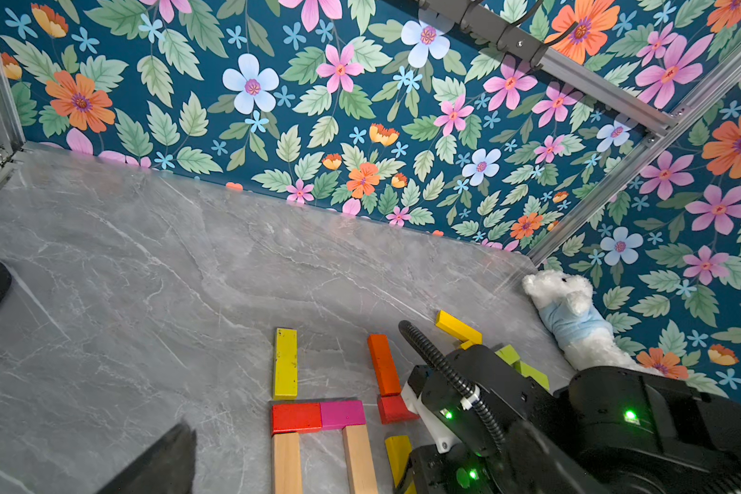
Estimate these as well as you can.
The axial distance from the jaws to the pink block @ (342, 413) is 221 mm.
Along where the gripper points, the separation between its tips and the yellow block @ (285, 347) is 277 mm.
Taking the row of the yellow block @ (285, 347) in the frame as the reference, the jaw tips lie below it.
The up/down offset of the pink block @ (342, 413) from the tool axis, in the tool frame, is 266 mm down.
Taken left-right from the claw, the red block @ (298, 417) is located 72 mm left.
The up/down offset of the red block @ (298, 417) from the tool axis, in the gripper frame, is 248 mm down.
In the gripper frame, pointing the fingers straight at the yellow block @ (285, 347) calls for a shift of 99 mm left and 214 mm down.
